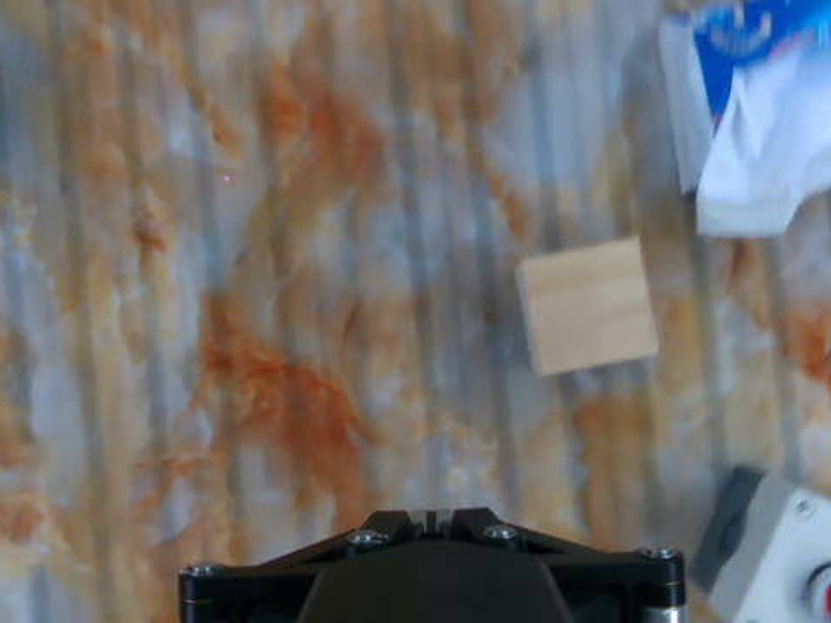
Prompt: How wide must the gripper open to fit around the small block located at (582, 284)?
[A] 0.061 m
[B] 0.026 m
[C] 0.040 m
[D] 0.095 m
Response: A

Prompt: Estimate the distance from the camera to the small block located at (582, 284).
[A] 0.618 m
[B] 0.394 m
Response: B

